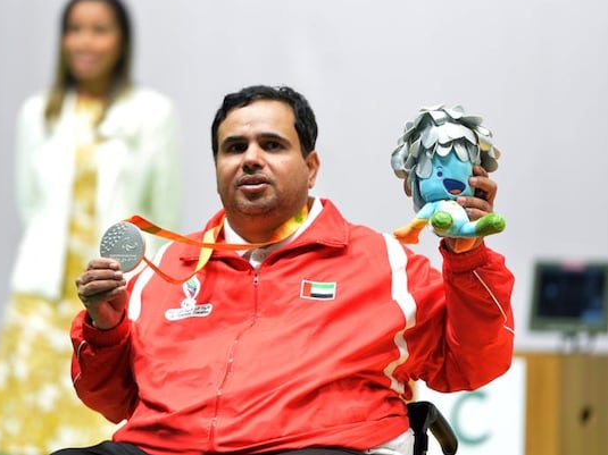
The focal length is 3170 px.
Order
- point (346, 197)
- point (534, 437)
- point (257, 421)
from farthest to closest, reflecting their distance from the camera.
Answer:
point (346, 197) > point (534, 437) > point (257, 421)

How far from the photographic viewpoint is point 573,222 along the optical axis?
12742 mm

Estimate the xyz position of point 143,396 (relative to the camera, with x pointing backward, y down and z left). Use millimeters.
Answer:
(-5130, 275, 260)

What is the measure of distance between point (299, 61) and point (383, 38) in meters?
0.35

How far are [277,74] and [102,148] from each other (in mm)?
4184

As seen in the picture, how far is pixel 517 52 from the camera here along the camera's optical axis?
41.6ft

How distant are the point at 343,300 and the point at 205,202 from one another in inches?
313

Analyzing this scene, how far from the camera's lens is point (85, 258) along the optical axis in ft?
28.6

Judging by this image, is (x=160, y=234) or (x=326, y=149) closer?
(x=160, y=234)

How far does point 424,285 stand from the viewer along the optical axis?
5140 mm

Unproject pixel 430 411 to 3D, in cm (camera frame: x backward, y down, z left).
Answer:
(-523, 30, -21)

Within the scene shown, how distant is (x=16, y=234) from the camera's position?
13.7 m

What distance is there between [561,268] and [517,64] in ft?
10.4

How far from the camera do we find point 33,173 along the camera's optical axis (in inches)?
351

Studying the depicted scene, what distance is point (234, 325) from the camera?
5136 mm

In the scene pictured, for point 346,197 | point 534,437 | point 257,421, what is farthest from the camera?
point 346,197

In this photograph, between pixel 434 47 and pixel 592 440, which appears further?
pixel 434 47

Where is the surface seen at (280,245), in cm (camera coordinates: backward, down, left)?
(-533, 3, 4)

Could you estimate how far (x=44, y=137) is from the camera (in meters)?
8.94

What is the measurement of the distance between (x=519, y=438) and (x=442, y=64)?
14.1ft

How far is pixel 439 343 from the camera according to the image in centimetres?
515

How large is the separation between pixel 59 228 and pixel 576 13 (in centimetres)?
452

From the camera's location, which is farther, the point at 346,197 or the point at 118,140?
the point at 346,197
